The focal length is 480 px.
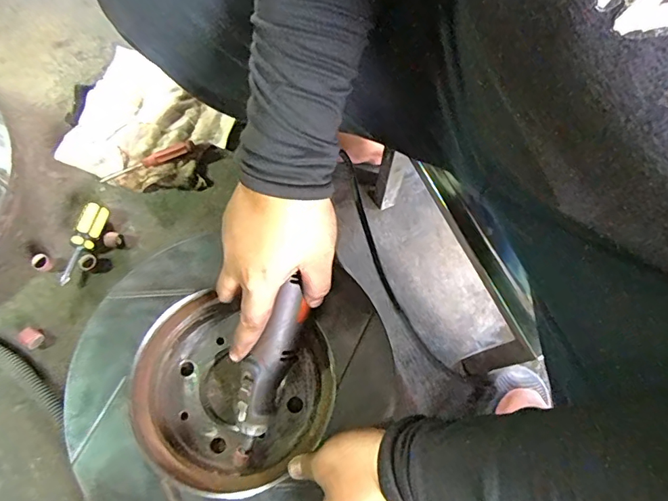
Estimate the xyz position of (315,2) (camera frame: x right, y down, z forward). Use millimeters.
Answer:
(-10, -140, 270)

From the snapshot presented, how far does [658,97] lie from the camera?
5.54 inches

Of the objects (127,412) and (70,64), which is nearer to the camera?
(127,412)

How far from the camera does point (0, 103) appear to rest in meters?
0.510

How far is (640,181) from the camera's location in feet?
0.529

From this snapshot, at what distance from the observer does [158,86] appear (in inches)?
19.66

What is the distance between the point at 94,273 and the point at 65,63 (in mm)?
255

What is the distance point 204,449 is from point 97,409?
9.0cm

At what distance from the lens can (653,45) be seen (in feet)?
0.446

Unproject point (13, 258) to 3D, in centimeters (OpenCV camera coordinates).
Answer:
(-30.6, 0.8, 45.9)

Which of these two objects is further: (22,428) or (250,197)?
(22,428)

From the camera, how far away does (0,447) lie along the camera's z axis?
1.332 feet

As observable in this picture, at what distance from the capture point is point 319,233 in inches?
12.69

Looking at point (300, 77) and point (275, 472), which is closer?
point (300, 77)

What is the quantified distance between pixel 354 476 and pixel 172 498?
0.151m

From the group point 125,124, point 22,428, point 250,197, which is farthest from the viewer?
point 125,124

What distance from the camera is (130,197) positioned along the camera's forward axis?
47.9 centimetres

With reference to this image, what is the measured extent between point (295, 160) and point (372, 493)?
20.7 cm

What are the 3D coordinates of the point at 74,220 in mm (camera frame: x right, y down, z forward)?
(-254, -30, 470)

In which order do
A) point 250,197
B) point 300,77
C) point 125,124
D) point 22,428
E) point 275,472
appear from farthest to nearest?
point 125,124 → point 22,428 → point 275,472 → point 250,197 → point 300,77

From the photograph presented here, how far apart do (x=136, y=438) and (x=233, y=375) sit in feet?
0.298

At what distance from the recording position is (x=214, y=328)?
1.417 feet

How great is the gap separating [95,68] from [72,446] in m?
0.393
